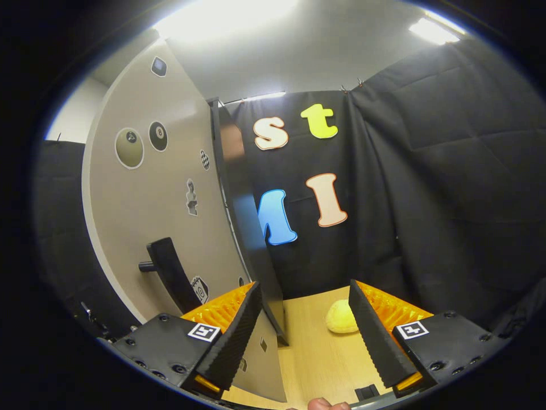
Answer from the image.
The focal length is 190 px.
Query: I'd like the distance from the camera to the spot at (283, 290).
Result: 88.6 centimetres.
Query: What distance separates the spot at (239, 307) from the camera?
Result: 10.5 centimetres.
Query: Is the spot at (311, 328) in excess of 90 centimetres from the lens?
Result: No.
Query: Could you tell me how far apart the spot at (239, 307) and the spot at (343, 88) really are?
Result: 141.9 centimetres.
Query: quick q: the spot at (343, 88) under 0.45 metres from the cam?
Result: No.
